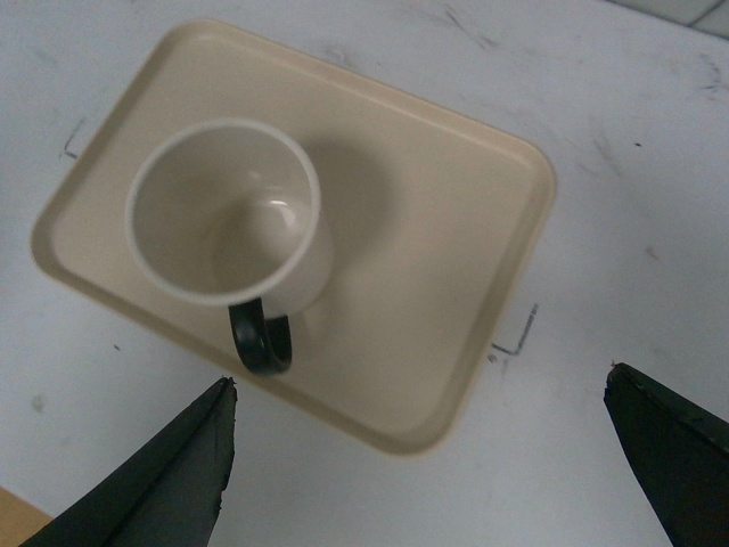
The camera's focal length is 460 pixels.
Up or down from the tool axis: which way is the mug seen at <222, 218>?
Down
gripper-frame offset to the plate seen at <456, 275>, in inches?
Right 2.0 inches, down 3.0 inches, forward 7.1 inches
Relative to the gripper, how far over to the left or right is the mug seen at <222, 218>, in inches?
Left 4.1 inches
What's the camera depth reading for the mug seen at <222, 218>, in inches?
11.8 inches
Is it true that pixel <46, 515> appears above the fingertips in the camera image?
No
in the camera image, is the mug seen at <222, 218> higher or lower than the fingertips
Higher
